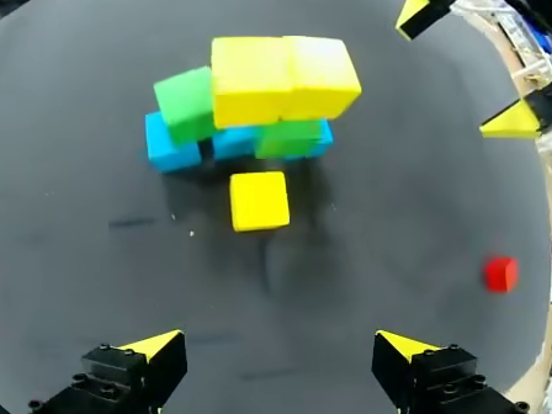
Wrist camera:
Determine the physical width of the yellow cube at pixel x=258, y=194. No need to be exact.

0.03 m

